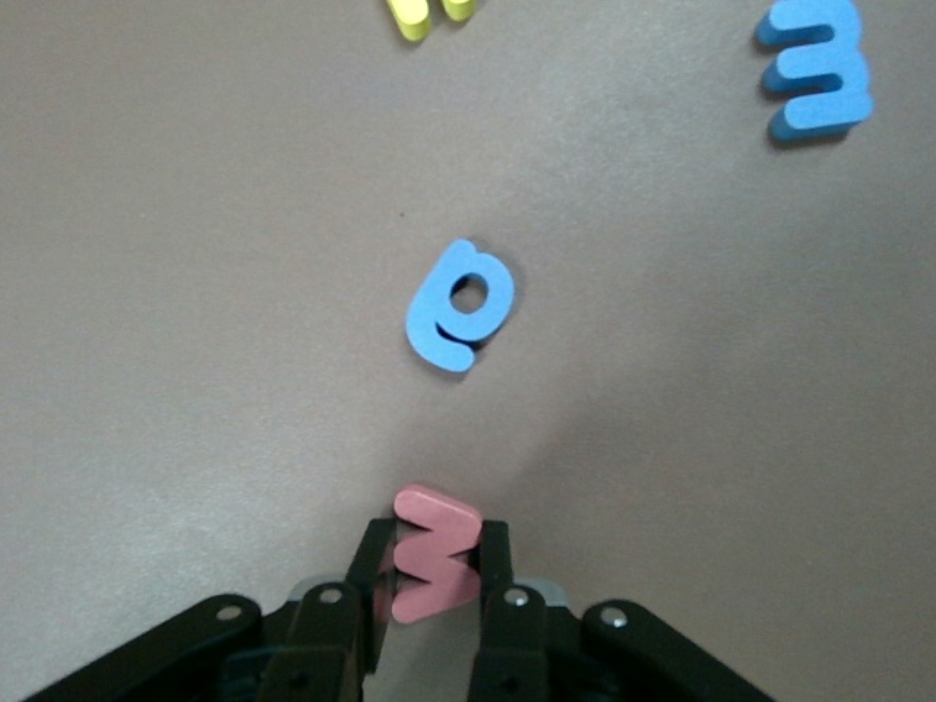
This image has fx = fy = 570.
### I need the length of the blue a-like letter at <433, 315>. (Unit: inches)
1.3

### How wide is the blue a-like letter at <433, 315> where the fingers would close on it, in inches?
0.9

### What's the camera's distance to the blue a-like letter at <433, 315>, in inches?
6.0

